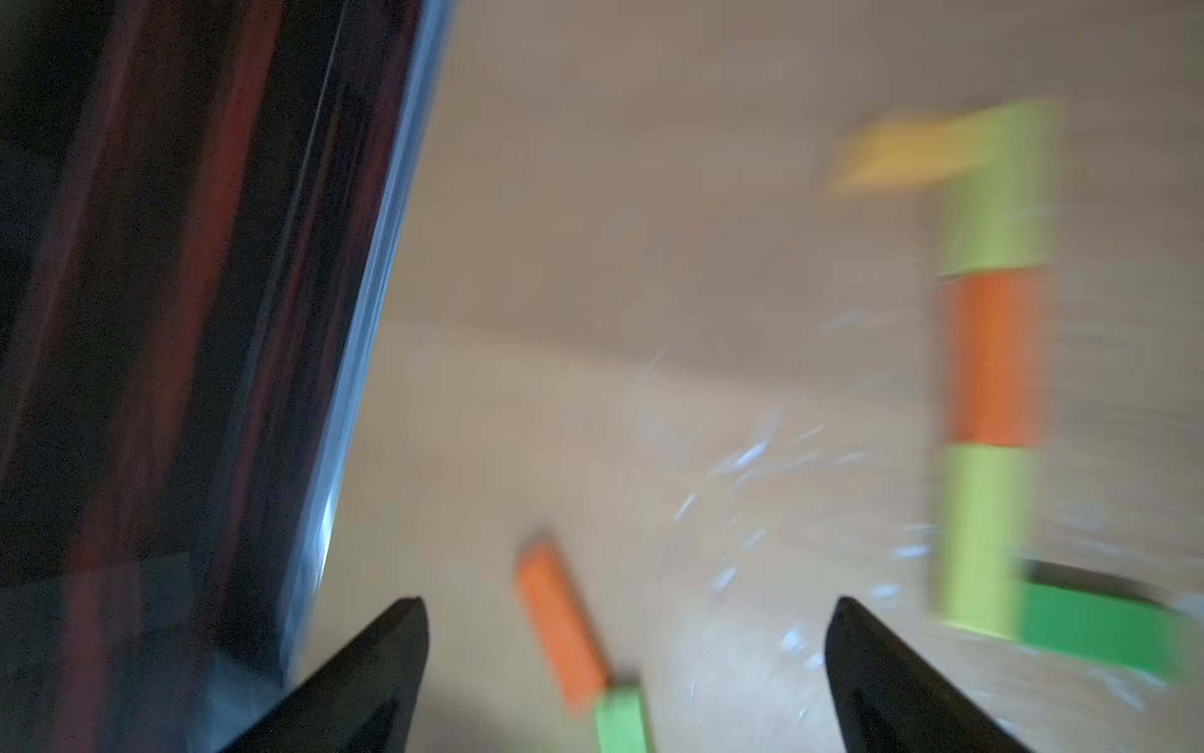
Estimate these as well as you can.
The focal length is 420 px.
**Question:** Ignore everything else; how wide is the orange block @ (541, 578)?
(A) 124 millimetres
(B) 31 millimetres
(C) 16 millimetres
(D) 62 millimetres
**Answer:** B

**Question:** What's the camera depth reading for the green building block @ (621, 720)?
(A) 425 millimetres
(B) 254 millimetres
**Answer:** B

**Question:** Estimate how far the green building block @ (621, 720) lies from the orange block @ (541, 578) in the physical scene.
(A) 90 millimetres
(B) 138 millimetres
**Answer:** A

